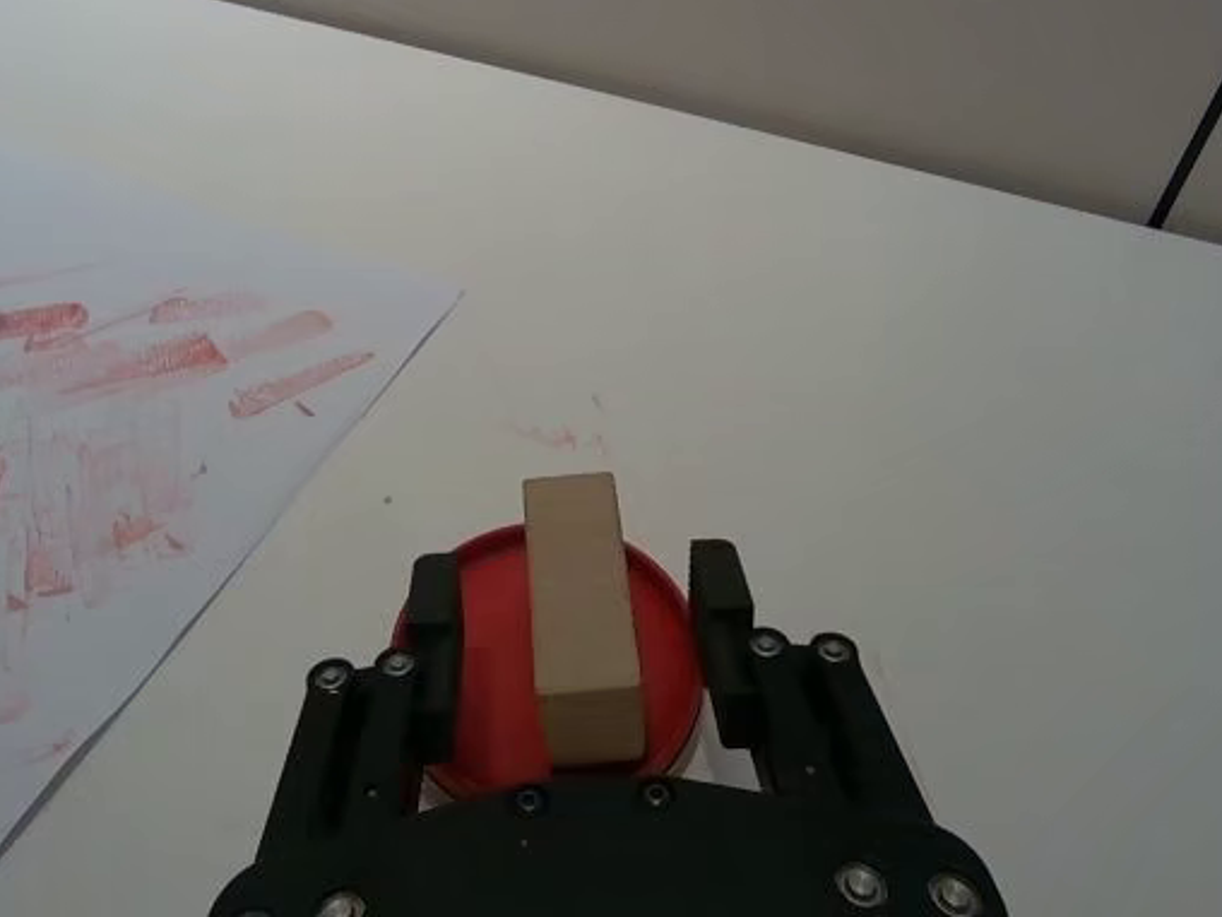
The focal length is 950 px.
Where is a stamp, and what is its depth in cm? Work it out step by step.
Pixel: (580, 610)
Edge pixels: (531, 625), (634, 616)
Size in the image = √((634 - 531)² + (625 - 616)²) = 103 px
True size ≈ 1.8 cm
Depth = focal length · true size / size in the image = 950 · 1.8 / 103 = 16.6 cm
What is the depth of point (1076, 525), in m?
0.239
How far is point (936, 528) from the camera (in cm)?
24.0
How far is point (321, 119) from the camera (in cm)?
37.9
